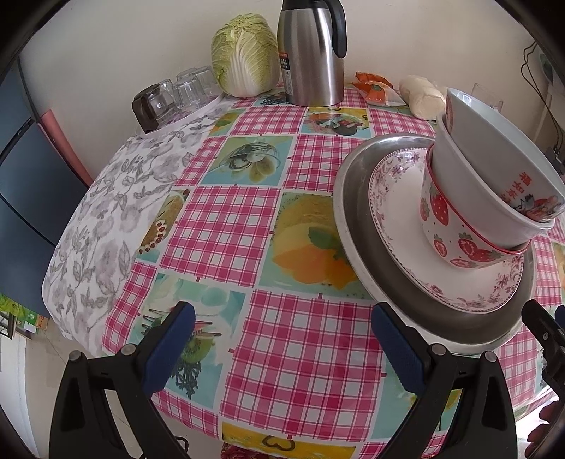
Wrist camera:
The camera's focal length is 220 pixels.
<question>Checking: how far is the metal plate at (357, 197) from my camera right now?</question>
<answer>0.163 m</answer>
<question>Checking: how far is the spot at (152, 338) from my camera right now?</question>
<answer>0.071 m</answer>
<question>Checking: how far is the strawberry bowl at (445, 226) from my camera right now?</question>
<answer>0.115 m</answer>
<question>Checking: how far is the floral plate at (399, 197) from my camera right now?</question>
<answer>0.185 m</answer>
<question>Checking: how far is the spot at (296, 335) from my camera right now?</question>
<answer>0.168 m</answer>
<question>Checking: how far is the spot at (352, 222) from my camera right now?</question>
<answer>0.152 m</answer>
